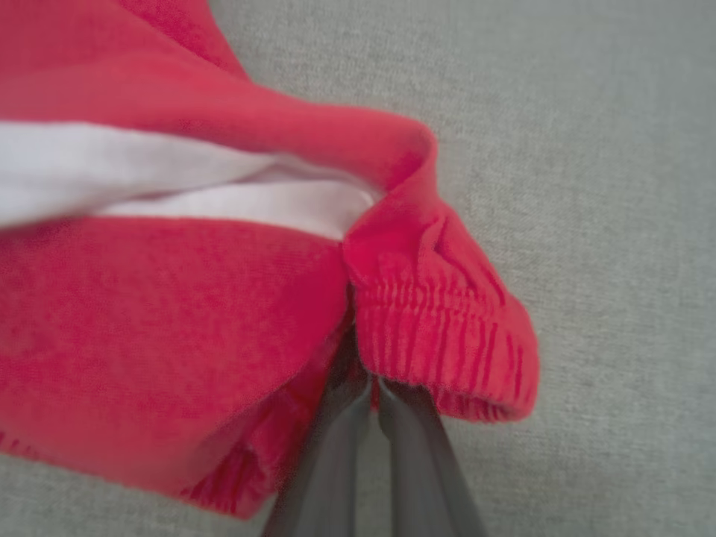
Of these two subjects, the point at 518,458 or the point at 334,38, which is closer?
the point at 518,458

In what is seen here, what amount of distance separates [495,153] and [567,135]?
2.5 centimetres

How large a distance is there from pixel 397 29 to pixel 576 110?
6.2 centimetres

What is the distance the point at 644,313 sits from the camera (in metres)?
0.102

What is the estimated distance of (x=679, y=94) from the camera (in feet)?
0.394

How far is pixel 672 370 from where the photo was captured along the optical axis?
0.098m

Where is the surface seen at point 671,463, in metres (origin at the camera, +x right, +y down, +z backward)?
(0.087, 0.054, -0.092)

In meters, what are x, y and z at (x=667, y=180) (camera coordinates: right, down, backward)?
(0.097, -0.028, -0.112)

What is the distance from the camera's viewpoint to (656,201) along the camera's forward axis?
110mm

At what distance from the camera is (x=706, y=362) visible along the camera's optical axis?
0.099 metres

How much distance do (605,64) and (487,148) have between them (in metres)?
0.054

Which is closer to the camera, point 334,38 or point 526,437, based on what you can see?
point 526,437

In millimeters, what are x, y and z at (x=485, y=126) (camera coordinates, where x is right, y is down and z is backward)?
(38, -43, -113)

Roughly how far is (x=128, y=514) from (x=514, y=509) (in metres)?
0.100

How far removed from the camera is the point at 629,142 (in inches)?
4.51

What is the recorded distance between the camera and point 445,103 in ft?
0.373

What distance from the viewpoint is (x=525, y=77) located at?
4.64 inches

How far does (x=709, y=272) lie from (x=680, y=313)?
0.017 meters

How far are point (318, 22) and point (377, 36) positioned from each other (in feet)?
0.061

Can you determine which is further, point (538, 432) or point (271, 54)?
point (271, 54)

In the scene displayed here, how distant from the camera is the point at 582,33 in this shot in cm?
12.4
